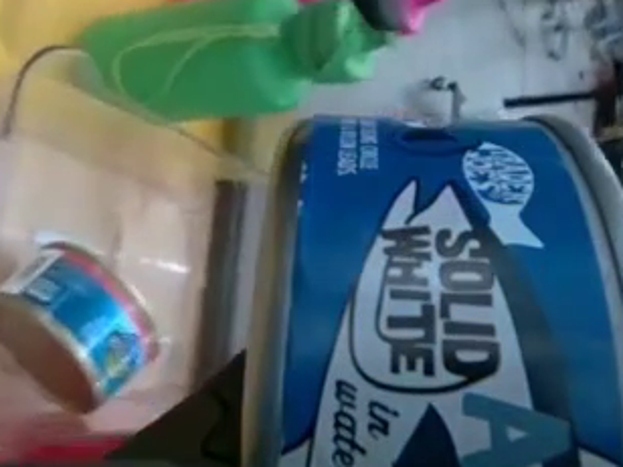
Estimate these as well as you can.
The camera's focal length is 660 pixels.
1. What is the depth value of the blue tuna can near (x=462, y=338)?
6.4 cm
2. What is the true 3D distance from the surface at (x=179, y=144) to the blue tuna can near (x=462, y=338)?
37.4 cm
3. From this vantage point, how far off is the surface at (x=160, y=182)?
47.7 cm
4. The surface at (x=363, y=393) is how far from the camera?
6.2 cm
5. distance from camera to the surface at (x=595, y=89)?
357.8 cm
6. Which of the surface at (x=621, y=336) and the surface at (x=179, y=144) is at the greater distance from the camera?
the surface at (x=179, y=144)
